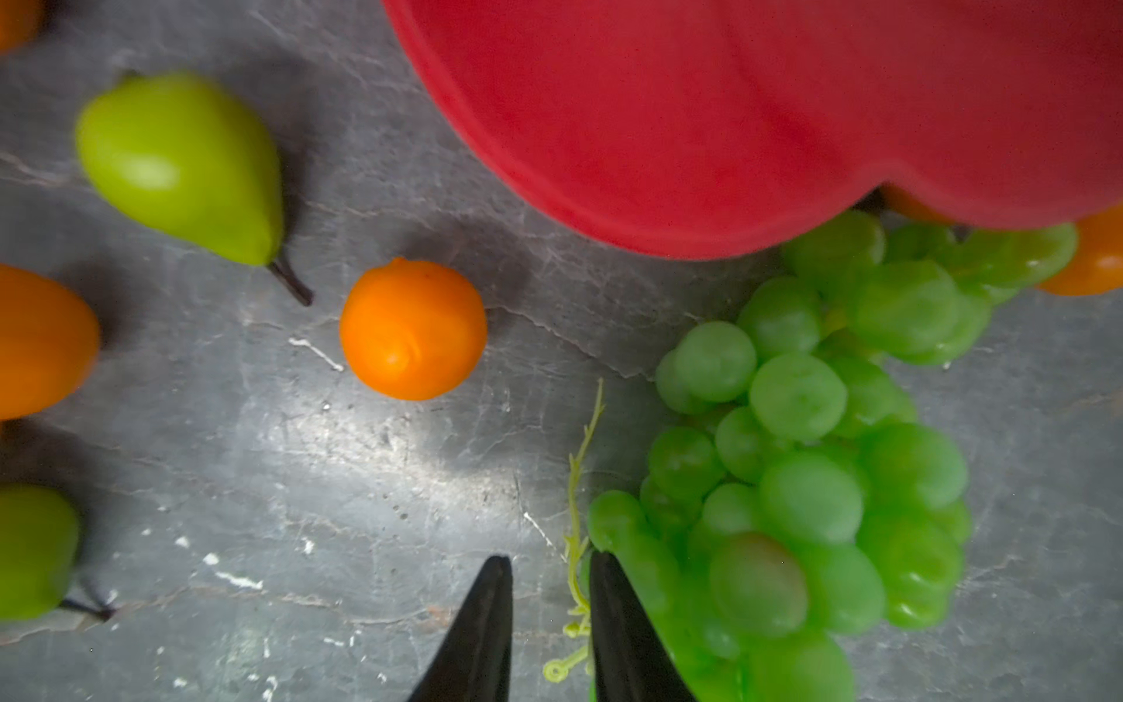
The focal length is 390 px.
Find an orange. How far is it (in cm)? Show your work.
Position in the image: (411, 320)
Endpoints: (346, 303), (480, 357)
Apparent size = √((480 - 346)² + (357 - 303)²) = 144 px
True size ≈ 3.1 cm
Distance from the camera = focal length · true size / apparent size = 390 · 3.1 / 144 = 8.4 cm
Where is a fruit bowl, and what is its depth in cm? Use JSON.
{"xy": [688, 127], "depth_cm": 7.5}
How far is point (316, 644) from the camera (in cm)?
13.0
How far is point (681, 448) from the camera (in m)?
0.107
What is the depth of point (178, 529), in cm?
11.6
